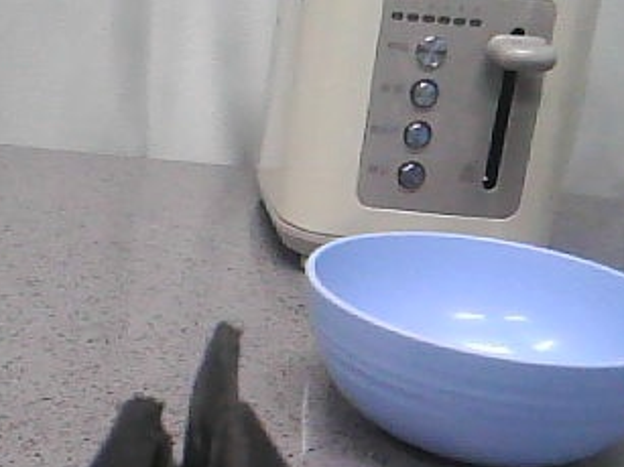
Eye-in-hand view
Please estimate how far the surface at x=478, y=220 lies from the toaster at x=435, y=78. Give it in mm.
Approx. 77mm.
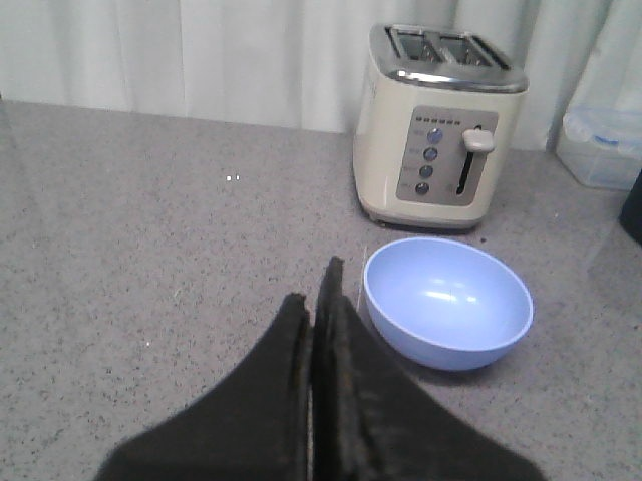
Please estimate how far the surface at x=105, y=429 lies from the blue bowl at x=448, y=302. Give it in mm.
Approx. 291mm.
